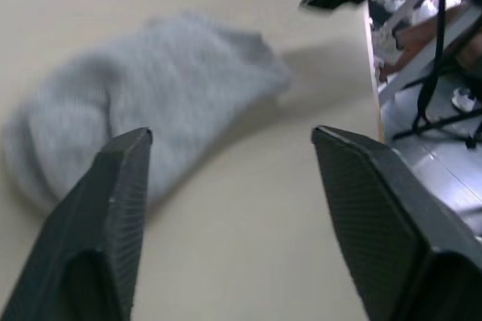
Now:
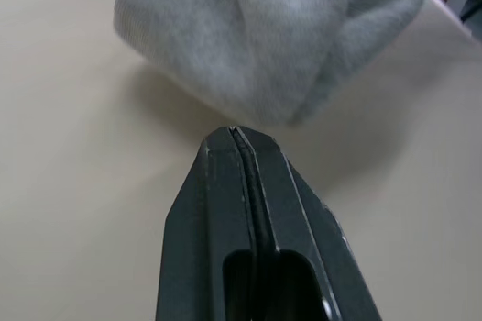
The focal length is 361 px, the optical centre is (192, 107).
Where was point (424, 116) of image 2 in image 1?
[336, 98]
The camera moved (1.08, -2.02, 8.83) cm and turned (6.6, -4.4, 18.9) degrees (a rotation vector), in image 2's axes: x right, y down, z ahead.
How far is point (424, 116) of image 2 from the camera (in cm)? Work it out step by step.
Match in image 1: (336, 98)
Lens distortion: small
Corrected for the turn = (336, 98) rotated by (-6.6, 4.4, -18.9) degrees = (364, 87)
Shift in x = 364 − 424 = -60 px
Pixels from centre = 364 − 192 = 172 px
Depth = (focal length × move right − pixels from centre × move ahead) / shift = (361 × 1.08 − 172 × 8.83) / (-60) = (389.88 − 1518.76) / (-60) = -1128.88 / (-60) = 18.8 cm
